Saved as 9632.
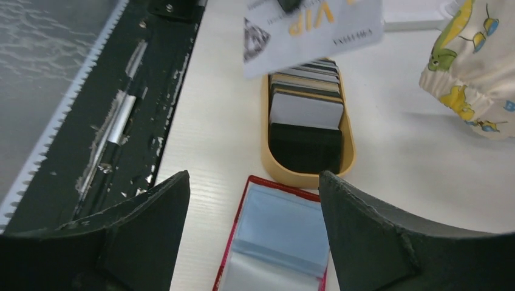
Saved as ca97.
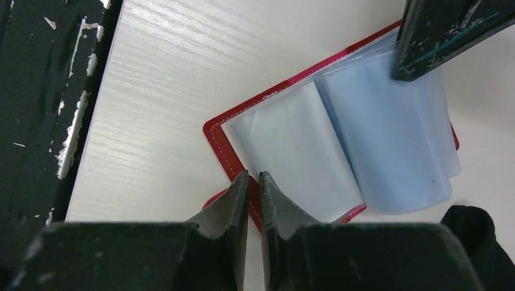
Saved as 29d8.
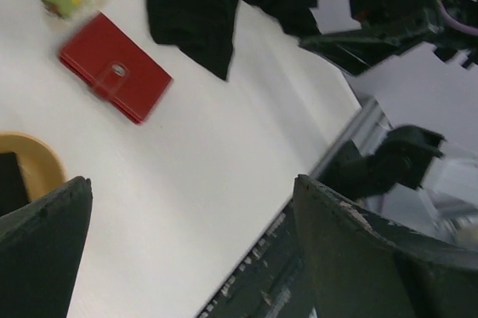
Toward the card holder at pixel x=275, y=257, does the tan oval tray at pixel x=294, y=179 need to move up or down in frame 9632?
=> Down
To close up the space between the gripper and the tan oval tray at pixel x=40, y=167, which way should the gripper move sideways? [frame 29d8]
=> Left
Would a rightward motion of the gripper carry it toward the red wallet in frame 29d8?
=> No
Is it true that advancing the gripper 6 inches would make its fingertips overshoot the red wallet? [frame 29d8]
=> No
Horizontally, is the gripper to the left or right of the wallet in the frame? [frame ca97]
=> Left
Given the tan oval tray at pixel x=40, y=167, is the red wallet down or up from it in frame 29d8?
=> Up
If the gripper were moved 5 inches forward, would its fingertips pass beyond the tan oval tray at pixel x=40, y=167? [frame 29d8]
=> Yes
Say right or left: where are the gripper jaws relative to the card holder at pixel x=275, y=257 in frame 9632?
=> Left
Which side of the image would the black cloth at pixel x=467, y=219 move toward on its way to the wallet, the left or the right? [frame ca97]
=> Left
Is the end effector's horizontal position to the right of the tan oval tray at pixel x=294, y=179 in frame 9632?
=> No
